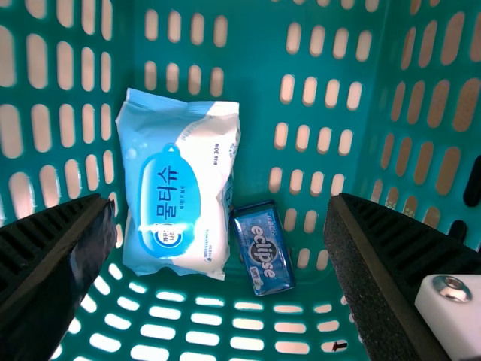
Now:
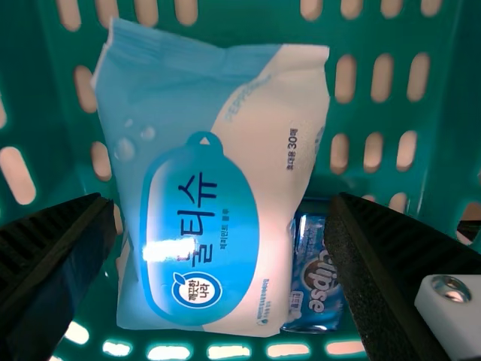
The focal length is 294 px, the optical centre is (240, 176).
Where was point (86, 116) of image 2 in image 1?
hidden
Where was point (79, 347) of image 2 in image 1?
[117, 282]
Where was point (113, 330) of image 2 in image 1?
[136, 276]
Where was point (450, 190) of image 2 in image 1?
hidden
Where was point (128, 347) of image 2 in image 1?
[144, 289]
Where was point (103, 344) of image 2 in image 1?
[129, 283]
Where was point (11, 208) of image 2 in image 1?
[103, 184]
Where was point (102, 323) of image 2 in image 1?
[130, 270]
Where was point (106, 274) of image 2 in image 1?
hidden
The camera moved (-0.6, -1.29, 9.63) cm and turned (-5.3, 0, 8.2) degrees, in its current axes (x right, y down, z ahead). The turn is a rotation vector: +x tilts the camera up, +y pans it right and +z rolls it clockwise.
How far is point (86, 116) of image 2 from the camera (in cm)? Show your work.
Match in image 1: hidden, so can't triangulate
Depth ≈ 14.7 cm
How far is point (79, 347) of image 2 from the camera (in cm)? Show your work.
Match in image 1: (117, 282)
Lens distortion: small
With the camera's turn undone = (117, 282) rotated by (5.3, 0, -8.2) degrees = (135, 268)
Shift in y = 268 − 347 = -79 px
Pixels from centre = 268 − 176 = 92 px
Depth = (focal length × move down − pixels from centre × move ahead) / shift = (294 × (-1.29) − 92 × 9.63) / (-79) = (-379.26 − 885.96) / (-79) = -1265.22 / (-79) = 16.0 cm
